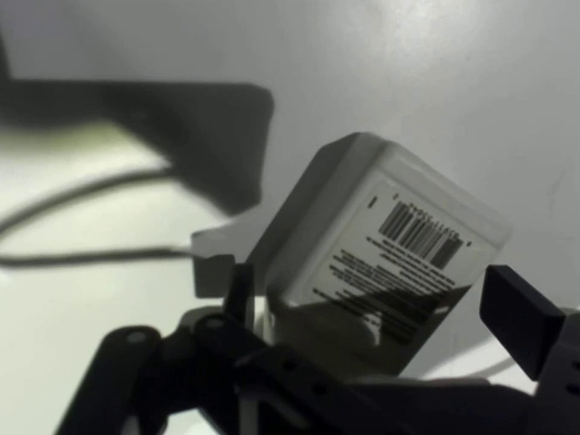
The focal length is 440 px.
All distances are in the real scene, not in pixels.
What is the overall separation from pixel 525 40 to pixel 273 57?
0.311ft

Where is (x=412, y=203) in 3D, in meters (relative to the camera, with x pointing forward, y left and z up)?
(0.142, -0.039, 0.005)

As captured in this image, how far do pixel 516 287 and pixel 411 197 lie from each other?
0.140ft

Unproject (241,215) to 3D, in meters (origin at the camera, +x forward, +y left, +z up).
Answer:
(0.172, 0.019, 0.001)

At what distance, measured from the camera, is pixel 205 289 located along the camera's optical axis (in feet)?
0.585

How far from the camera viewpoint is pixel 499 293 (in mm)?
150

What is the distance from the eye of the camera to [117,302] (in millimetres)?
174

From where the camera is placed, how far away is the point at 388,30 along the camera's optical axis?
0.520 ft

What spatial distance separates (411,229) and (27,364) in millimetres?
158

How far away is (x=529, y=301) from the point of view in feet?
0.430

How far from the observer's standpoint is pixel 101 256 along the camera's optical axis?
0.168 meters

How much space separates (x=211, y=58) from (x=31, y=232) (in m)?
0.090

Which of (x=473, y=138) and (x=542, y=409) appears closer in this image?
(x=542, y=409)

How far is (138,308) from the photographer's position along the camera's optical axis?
17.6 centimetres

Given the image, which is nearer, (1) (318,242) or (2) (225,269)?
(1) (318,242)

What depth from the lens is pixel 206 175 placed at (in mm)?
165

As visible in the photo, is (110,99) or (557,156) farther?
(557,156)

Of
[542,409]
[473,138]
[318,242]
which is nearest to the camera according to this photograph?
[542,409]

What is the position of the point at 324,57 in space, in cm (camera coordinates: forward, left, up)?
(15.8, -1.2, 5.7)

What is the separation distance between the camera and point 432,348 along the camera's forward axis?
7.95 inches

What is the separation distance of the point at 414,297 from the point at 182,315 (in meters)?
0.091

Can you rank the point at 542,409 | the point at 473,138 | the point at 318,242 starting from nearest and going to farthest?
the point at 542,409
the point at 318,242
the point at 473,138

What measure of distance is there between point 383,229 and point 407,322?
0.114ft
